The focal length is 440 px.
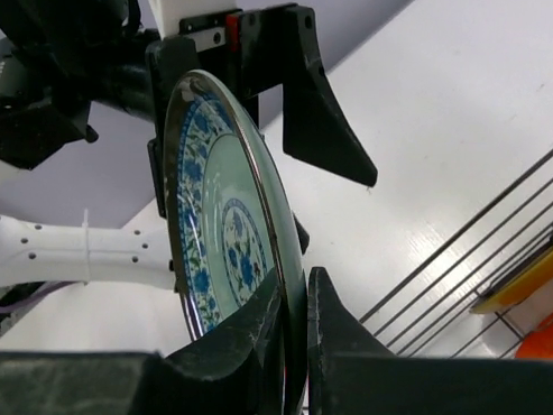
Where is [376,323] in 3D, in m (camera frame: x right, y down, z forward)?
(0.120, 0.140, 0.518)

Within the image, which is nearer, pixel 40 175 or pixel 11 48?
pixel 11 48

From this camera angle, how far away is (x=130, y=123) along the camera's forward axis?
0.740 m

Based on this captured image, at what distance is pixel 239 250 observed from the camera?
0.195 m

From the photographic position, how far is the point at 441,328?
470mm

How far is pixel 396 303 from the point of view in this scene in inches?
20.30

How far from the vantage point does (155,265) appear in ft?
1.687

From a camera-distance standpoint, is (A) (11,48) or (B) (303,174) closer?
(A) (11,48)

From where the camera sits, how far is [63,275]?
50.1 cm

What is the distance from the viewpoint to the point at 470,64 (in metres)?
0.616

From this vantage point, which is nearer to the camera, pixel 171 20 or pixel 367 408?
pixel 367 408

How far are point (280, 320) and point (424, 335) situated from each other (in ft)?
1.403

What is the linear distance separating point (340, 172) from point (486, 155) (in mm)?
327

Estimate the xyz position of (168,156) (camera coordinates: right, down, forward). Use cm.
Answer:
(-5.4, -2.6, 23.1)

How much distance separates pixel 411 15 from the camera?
2.378 ft

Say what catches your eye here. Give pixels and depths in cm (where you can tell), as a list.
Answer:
- yellow-amber plate (537, 264)
- pale blue patterned plate (218, 211): 21.0 cm

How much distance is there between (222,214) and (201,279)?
0.164 feet

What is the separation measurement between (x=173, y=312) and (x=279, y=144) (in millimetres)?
321
